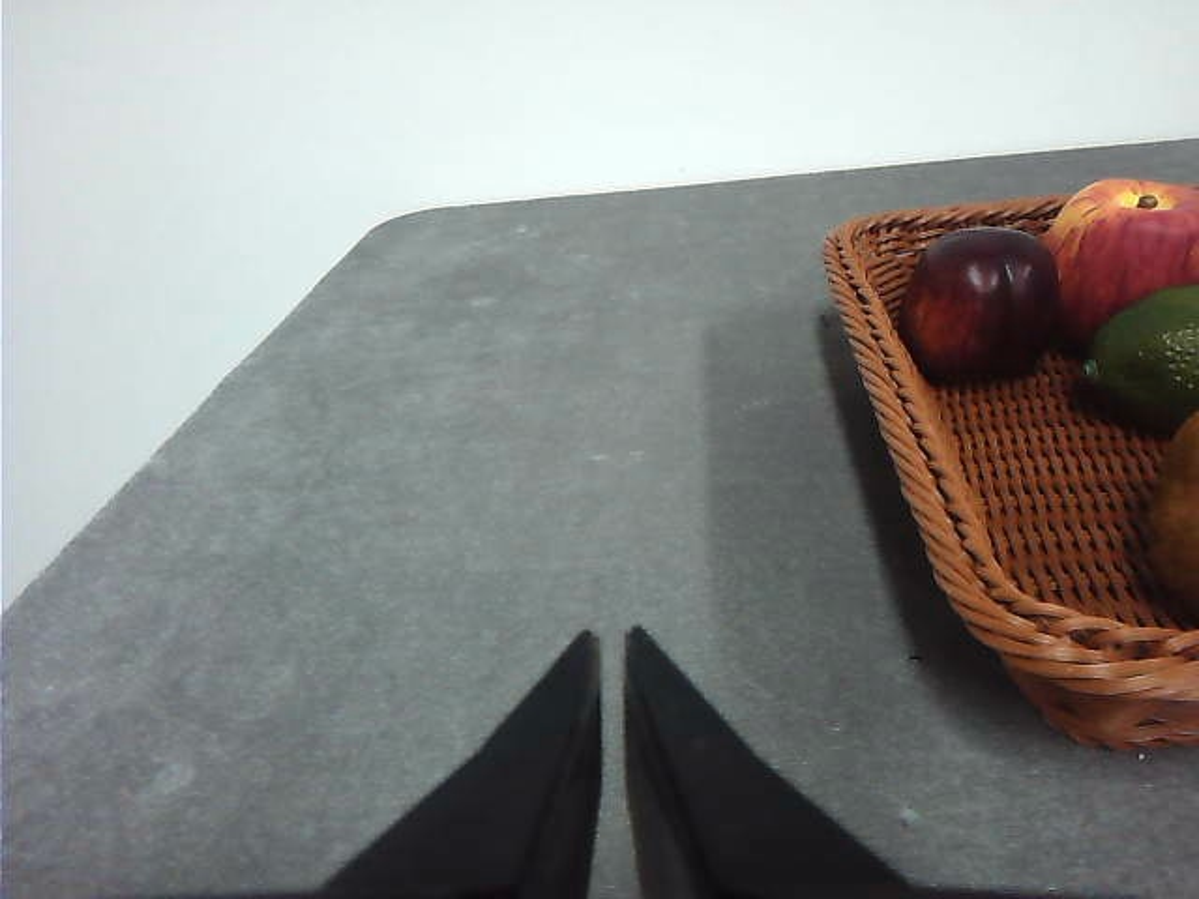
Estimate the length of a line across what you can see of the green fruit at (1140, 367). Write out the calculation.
Actual size ≈ 4.5 cm
Endpoints: (1140, 302), (1140, 422)
Apparent size = 422 - 302 = 120 px
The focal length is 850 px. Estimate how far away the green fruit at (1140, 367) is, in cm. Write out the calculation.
Depth = focal length · actual size / apparent size = 850 · 4.5 / 120 = 31.9 cm
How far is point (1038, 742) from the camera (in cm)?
23.6
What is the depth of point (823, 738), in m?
0.245
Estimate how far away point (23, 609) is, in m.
0.338
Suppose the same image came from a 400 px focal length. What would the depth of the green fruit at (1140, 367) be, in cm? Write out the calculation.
Depth = focal length · actual size / apparent size = 400 · 4.5 / 120 = 15.0 cm
